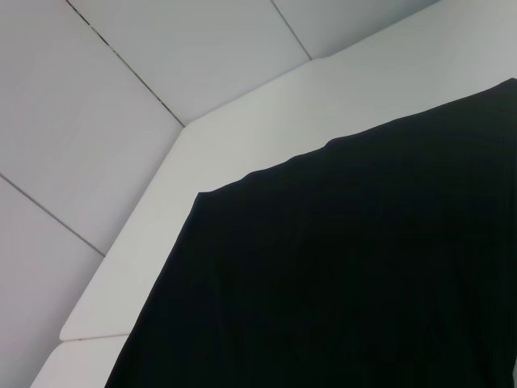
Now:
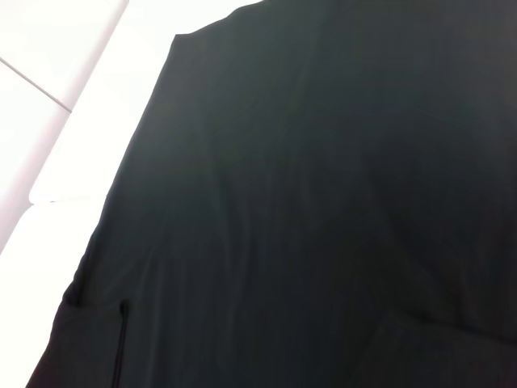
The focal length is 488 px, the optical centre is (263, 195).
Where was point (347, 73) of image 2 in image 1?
[335, 229]
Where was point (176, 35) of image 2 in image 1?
[199, 193]
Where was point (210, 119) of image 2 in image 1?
[223, 265]
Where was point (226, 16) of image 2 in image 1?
[241, 178]
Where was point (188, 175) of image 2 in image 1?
[201, 316]
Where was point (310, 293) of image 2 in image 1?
out of view
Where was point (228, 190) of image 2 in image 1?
[234, 330]
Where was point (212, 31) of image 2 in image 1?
[229, 190]
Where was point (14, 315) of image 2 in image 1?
out of view
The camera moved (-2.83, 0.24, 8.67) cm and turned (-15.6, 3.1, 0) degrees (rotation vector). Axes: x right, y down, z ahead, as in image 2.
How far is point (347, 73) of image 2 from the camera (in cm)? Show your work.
Same point in image 1: (335, 229)
Lens distortion: small
Corrected for the turn = (335, 229) rotated by (15.6, -3.1, 0) degrees = (309, 95)
Parallax in x = 309 - 347 = -38 px
Pixels from centre = 309 - 263 = 46 px
Depth = (focal length * move right - pixels from centre * move ahead) / parallax = (488 * (-2.83) - 46 * 8.67) / (-38) = (-1381.04 - 398.82) / (-38) = -1779.86 / (-38) = 46.8 cm
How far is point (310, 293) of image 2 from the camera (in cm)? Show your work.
Same point in image 1: out of view, so can't triangulate
Estimated depth: about 37.2 cm
